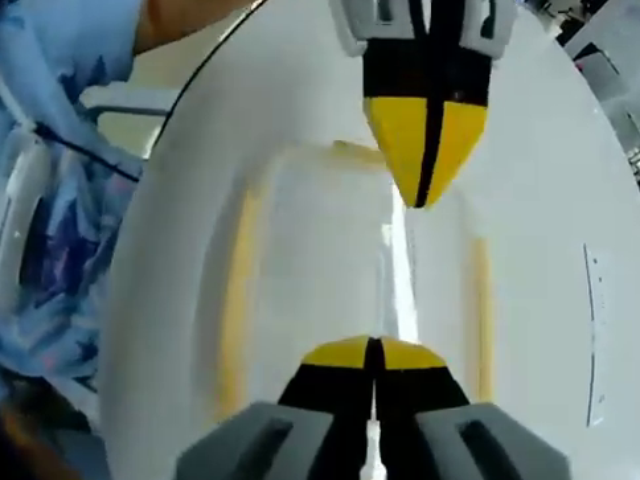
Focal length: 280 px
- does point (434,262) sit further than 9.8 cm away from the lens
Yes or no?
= yes
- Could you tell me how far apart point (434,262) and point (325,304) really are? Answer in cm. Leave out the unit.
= 10.3
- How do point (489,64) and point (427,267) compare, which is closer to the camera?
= point (489,64)
